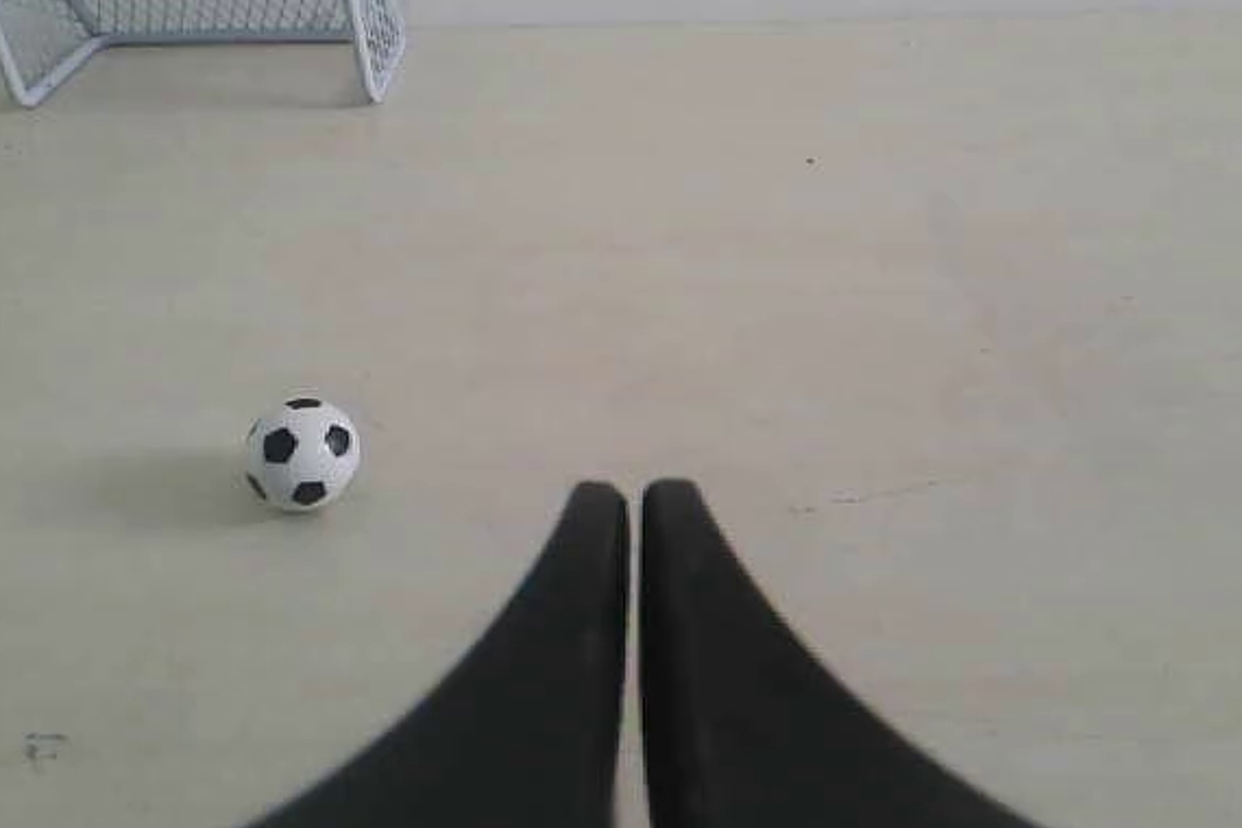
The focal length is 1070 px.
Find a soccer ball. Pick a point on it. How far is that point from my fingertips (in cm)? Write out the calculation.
Where the fingertips would meet: pixel (641, 553), depth: about 12.0 cm
Soccer ball: pixel (303, 445), depth: about 33.7 cm
Ahead = object depth - fingertip depth = 33.7 - 12.0 = 21.7 cm
Right of the fingertips: about -10.6 cm
Down from the fingertips: about 2.4 cm
Total distance = sqrt(ahead^2 + right^2 + down^2) = sqrt(21.7^2 + (-10.6)^2 + 2.4^2) = 24.3 cm
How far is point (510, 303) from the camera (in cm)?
44.3
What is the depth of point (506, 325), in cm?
43.1
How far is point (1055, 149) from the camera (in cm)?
53.0
